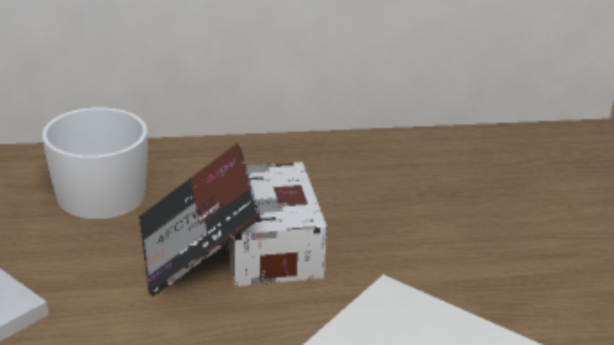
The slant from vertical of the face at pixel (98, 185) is 5 deg.
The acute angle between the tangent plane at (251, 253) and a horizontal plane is 90 deg.
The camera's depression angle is 31 deg.
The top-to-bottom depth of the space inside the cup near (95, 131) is 0.049m.
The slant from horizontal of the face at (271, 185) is 0 deg.
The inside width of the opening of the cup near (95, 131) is 0.068m.
